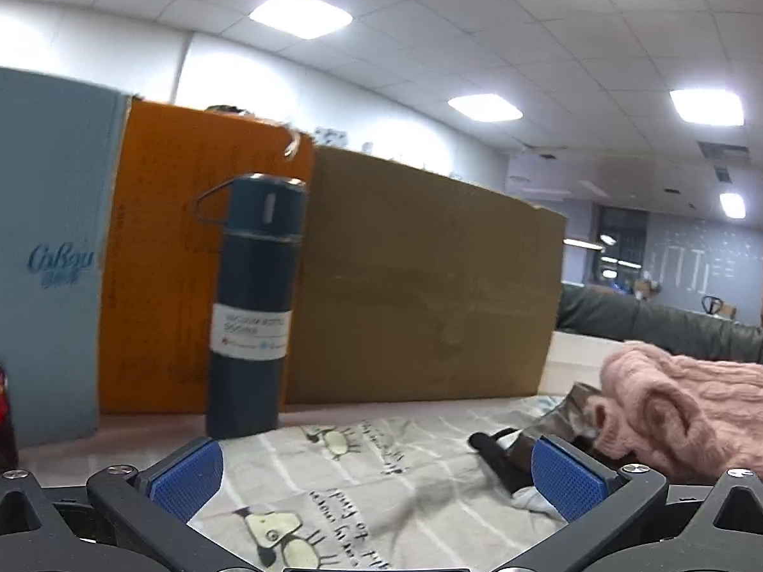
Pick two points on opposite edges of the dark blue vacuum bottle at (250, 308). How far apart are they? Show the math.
Physical size ≈ 6.3 cm
Edge pixels: (213, 304), (291, 313)
Size in the image = √((291 − 213)² + (313 − 304)²) = 79 px
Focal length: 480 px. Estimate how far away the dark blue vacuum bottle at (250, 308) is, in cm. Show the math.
Distance = focal length × physical size / size in the image = 480 × 6.3 / 79 = 38.3 cm
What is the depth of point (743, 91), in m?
2.44
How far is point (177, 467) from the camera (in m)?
0.11
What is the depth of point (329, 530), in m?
0.24
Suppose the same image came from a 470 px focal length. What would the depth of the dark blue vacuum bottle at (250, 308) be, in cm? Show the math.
Distance = focal length × physical size / size in the image = 470 × 6.3 / 79 = 37.5 cm
